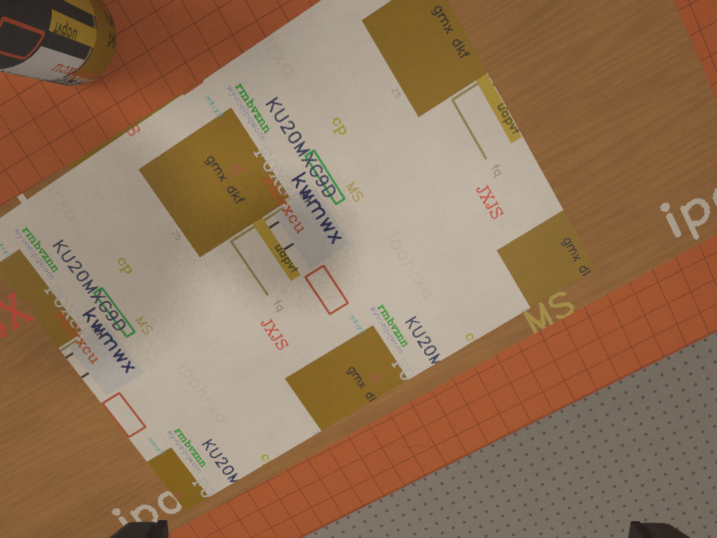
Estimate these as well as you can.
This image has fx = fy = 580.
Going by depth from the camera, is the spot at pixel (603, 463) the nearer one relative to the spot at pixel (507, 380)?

no

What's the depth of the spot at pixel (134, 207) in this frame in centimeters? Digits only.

33.2

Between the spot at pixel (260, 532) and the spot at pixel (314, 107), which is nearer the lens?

spot at pixel (314, 107)

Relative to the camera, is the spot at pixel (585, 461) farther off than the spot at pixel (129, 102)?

yes

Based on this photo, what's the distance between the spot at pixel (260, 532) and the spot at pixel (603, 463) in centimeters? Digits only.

105.7

